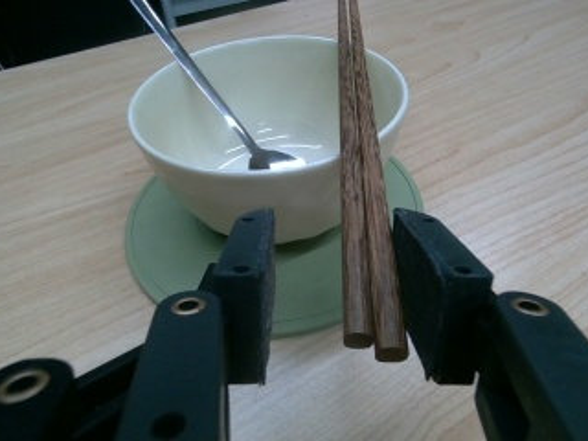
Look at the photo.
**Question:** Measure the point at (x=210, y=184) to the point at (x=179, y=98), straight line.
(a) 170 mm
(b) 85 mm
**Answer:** b

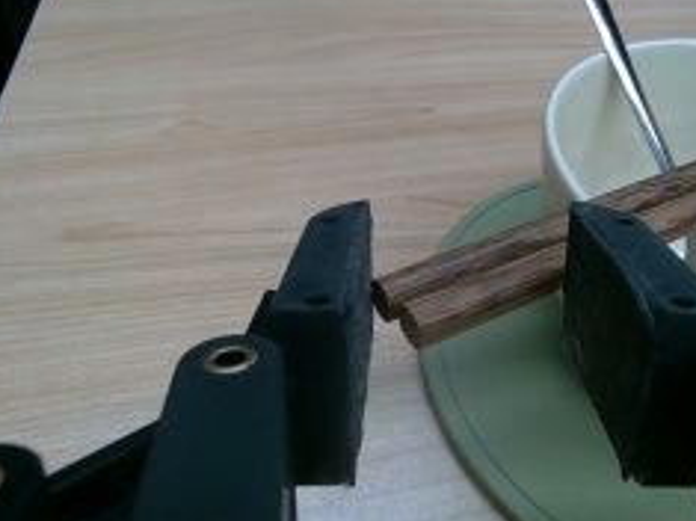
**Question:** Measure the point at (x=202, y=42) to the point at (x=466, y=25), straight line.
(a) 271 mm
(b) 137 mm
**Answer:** b

